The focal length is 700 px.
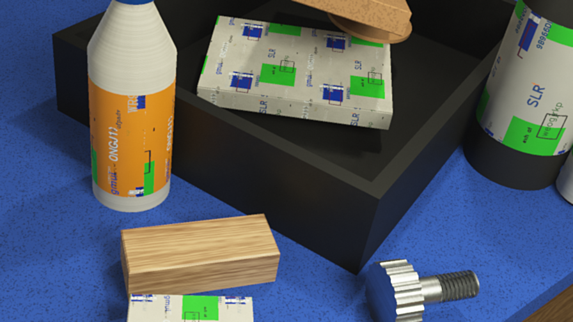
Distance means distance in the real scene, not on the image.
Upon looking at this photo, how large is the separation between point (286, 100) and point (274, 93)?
0.043 ft

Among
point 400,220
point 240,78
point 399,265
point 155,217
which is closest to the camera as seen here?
point 399,265

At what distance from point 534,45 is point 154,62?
0.965 feet

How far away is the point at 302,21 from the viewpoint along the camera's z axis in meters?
0.801

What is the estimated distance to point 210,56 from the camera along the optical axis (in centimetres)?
63.9

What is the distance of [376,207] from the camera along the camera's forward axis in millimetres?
464

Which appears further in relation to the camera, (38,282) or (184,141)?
(184,141)

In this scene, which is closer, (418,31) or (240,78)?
(240,78)

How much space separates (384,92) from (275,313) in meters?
0.248

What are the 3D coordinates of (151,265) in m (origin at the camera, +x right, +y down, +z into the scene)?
(-0.087, 0.067, 0.446)

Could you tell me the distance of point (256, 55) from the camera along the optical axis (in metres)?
0.648

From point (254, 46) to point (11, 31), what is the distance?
0.818ft

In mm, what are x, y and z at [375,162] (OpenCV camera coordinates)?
(78, 1, 610)

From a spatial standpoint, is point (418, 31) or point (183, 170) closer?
point (183, 170)

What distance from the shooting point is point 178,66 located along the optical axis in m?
0.686

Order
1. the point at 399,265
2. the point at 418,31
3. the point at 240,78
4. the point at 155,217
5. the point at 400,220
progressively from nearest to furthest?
the point at 399,265, the point at 155,217, the point at 400,220, the point at 240,78, the point at 418,31

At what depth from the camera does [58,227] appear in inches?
19.71

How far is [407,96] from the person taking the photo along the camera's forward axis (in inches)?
27.76

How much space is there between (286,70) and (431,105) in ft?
0.523

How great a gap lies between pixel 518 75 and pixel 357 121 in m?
0.140

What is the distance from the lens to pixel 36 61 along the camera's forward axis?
2.178 ft

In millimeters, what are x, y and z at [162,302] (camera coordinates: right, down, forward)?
(-75, 85, 420)

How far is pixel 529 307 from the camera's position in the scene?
0.520 meters
